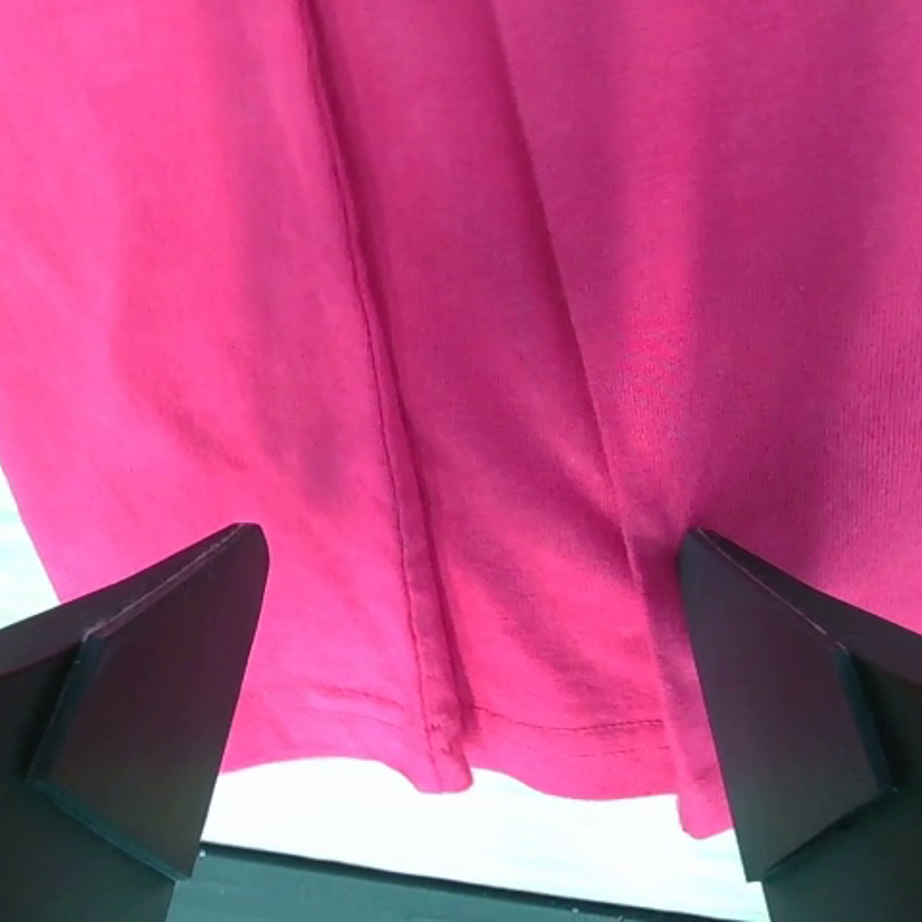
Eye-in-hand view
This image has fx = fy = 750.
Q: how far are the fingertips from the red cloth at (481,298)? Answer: It measures 4.9 cm.
